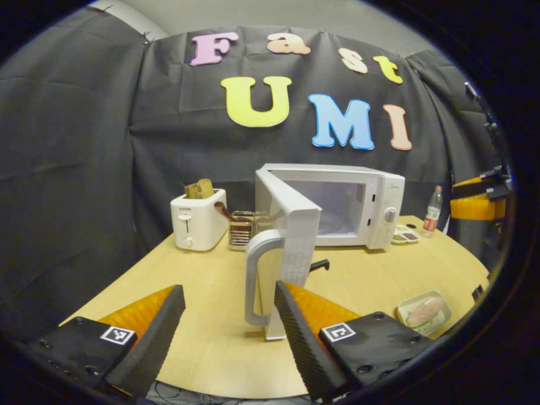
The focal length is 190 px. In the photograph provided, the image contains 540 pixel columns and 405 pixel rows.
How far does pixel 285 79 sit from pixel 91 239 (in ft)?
4.122

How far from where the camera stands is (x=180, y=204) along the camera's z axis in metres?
0.517

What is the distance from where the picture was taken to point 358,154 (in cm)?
92.7

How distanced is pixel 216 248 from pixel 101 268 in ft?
1.900

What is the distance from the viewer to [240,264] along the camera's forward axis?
0.510m

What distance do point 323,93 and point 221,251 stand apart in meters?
0.976

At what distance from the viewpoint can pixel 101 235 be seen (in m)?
0.575

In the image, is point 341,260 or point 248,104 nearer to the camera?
point 341,260

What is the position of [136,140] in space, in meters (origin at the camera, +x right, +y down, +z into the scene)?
(-0.663, -0.374, 0.755)

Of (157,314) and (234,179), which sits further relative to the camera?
(234,179)

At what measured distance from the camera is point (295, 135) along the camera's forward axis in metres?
0.888

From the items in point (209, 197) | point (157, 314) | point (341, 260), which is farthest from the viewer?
point (209, 197)

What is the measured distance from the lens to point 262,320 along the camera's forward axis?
229 millimetres

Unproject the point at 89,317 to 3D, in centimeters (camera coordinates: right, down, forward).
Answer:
(-33.6, 27.1, 17.7)

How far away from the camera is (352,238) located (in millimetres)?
578

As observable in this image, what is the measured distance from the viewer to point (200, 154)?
33.90 inches

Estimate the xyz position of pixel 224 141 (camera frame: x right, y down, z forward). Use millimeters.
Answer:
(-208, -336, 859)

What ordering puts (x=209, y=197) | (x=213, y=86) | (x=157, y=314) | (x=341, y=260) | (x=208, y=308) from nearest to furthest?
(x=157, y=314)
(x=208, y=308)
(x=341, y=260)
(x=209, y=197)
(x=213, y=86)

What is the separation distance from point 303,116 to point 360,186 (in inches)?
20.82

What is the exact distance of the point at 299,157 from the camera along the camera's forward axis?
92.5 cm

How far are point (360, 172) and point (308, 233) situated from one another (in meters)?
0.430

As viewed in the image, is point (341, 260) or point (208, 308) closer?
point (208, 308)

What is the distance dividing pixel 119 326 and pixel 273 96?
102.5 cm
